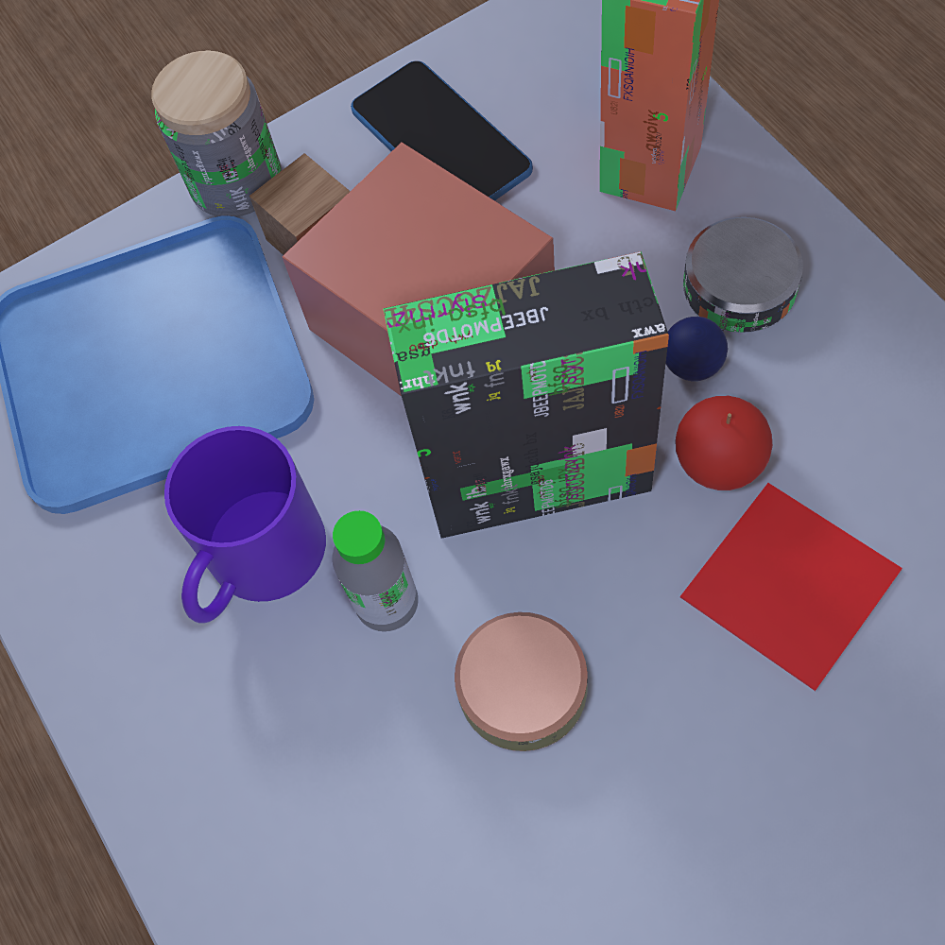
Could you figure out which of the box at (533, 391) and the ball at (695, 349) is farther away? Reply in plain English.
Answer:
Farther: the ball
In the actual world, the can at (522, 681) is how far from the ball at (695, 349)? Reply in plain English.
Answer:
approx 266 millimetres
camera to the tray at (145, 361) distance pls
Reply in plain English.
Answer:
Somewhere near 951 millimetres.
In this picture, how far from the camera is the spot at (743, 128)? Reply in plain English.
Answer:
Depth: 1003 millimetres.
What is the distance between the camera and the spot at (224, 809)? Reply in plain English.
Answer:
Its depth is about 800 millimetres.
Which has the larger distance to the camera, the spot at (365, 289) or the spot at (506, 194)? Reply in plain English.
Answer:
The spot at (506, 194) is farther.
